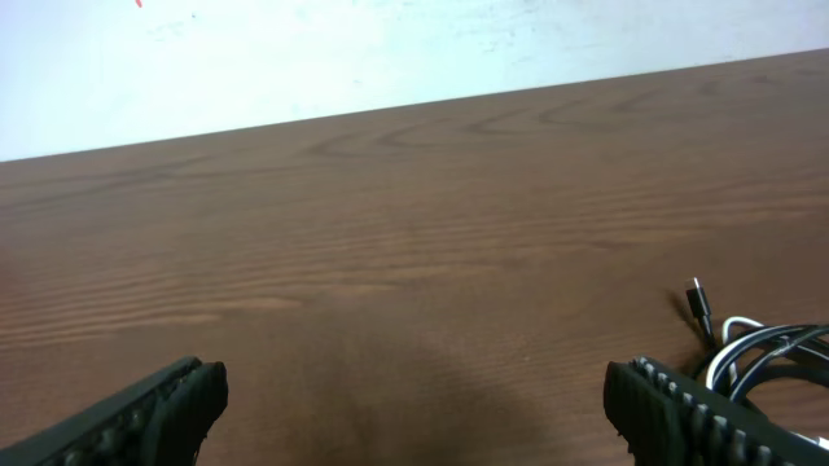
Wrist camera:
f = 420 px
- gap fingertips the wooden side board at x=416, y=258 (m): 0.26
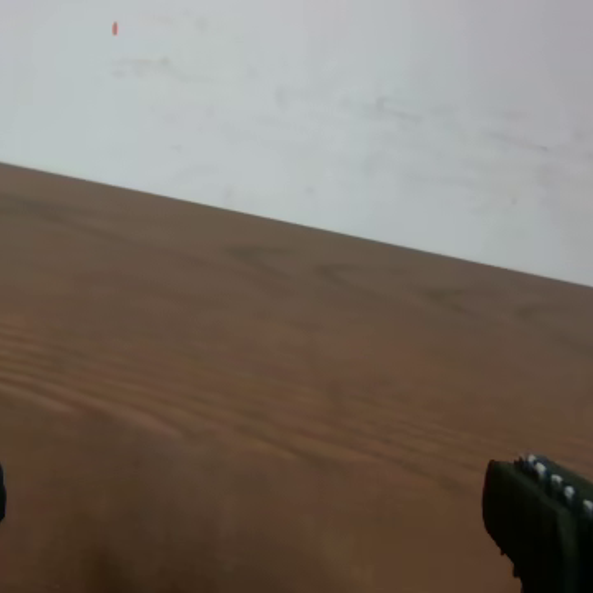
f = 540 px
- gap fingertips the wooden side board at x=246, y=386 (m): 0.28
